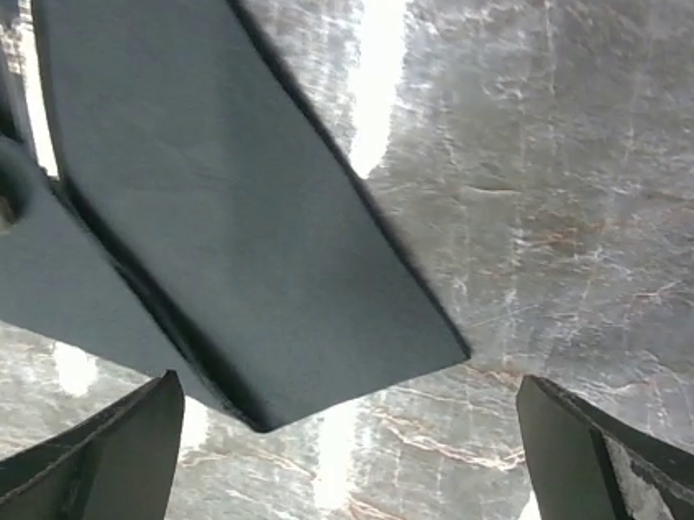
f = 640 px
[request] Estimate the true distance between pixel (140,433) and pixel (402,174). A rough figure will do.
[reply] 8 centimeters
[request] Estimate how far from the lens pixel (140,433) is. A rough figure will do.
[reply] 12 centimeters
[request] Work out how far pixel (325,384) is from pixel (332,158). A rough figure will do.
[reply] 7 centimeters
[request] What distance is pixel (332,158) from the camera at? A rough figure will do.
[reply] 15 centimeters
